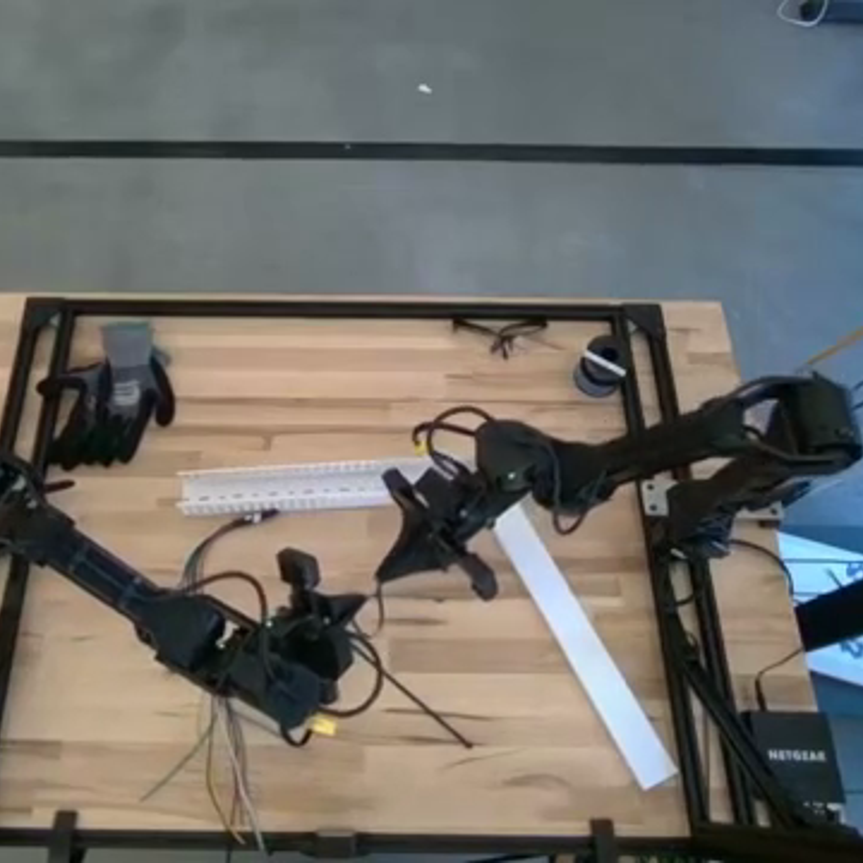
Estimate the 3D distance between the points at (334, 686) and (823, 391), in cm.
57.8
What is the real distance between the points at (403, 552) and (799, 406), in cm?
40.9
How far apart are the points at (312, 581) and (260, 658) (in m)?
0.107
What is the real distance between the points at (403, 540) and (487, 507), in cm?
9.9
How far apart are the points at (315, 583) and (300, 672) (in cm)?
11.5
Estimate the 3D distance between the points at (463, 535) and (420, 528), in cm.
5.0
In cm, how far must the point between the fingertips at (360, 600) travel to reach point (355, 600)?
1.9
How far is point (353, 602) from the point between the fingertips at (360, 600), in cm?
2.3
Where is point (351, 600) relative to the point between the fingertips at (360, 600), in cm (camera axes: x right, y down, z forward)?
-1.2, -0.4, -1.9
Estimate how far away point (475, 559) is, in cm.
79.0
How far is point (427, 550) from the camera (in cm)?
82.2
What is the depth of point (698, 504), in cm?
89.8
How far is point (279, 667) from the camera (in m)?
0.730
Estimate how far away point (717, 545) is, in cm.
92.6
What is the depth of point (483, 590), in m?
0.792
